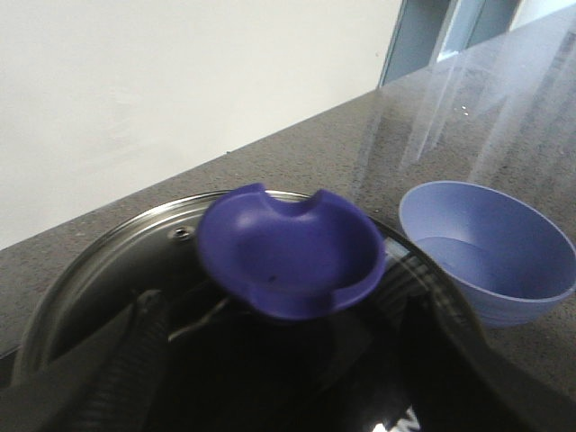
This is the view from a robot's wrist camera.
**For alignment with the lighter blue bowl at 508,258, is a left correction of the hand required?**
nope

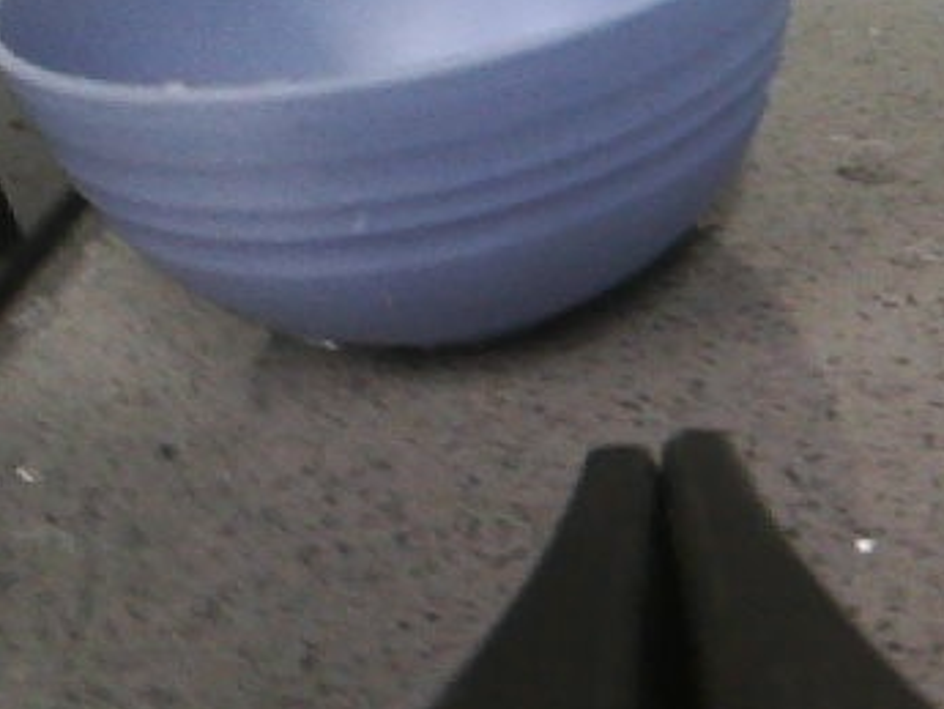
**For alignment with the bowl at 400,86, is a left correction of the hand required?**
yep

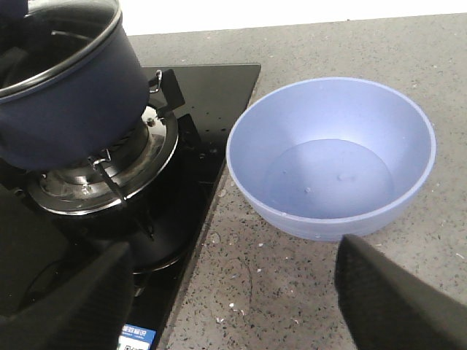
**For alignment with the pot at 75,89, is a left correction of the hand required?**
yep

